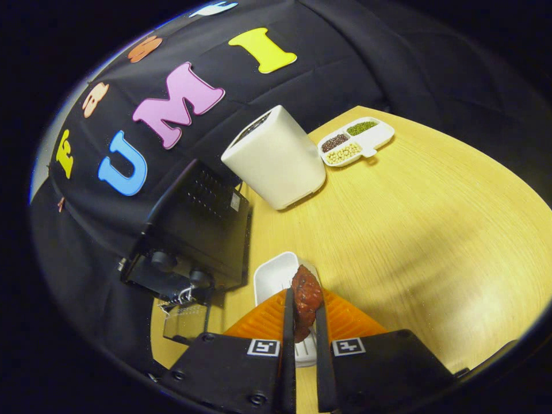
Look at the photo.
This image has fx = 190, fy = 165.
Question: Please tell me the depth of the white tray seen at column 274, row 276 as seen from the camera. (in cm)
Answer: 22.7 cm

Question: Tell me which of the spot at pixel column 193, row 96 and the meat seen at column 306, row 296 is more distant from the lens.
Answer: the spot at pixel column 193, row 96

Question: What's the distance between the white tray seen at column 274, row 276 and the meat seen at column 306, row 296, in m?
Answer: 0.126 m

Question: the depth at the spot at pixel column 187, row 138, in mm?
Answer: 682 mm

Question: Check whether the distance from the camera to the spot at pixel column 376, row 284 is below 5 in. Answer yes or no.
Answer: no

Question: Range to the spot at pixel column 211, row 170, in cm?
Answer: 39.7 cm

